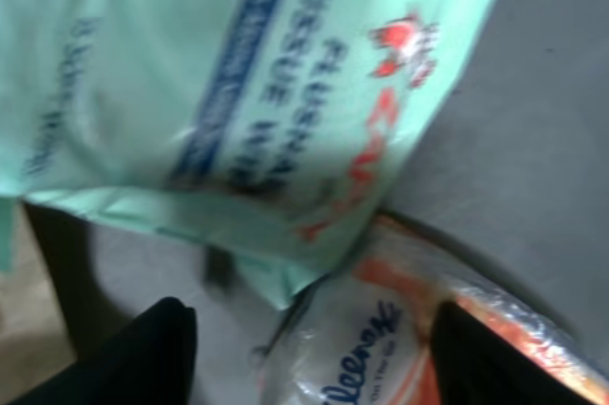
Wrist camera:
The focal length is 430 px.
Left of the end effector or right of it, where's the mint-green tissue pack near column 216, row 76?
Left.

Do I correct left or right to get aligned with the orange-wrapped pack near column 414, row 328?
Right.

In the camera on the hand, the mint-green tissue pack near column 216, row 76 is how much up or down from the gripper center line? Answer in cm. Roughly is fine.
6 cm up.

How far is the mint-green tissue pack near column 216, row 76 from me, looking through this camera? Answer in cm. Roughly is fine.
6 cm.

